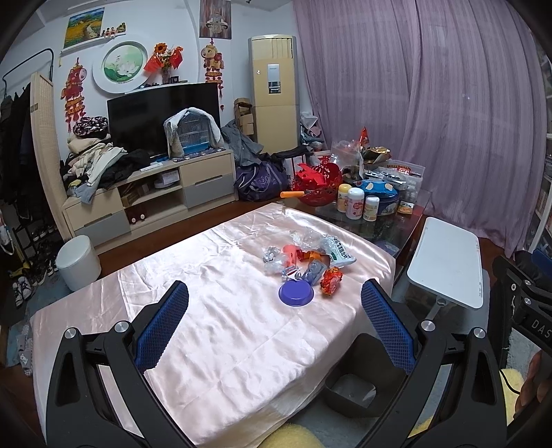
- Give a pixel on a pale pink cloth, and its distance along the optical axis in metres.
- 214,331, 0.362 m
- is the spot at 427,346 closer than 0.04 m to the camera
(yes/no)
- no
